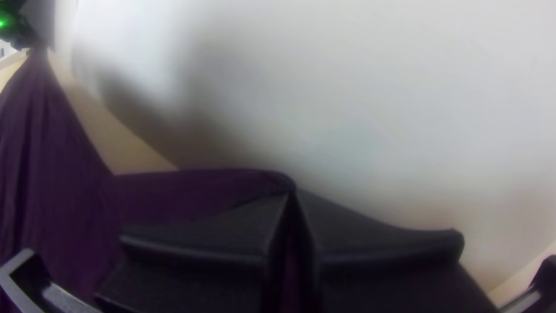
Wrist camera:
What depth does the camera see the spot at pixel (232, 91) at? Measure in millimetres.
About 442 millimetres.
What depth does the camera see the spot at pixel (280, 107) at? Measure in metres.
About 0.415 metres.
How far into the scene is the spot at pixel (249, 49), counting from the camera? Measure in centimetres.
About 38.3 centimetres.
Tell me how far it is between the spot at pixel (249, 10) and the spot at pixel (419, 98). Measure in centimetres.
About 30.7 centimetres.
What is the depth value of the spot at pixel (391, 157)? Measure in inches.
About 14.7 inches.
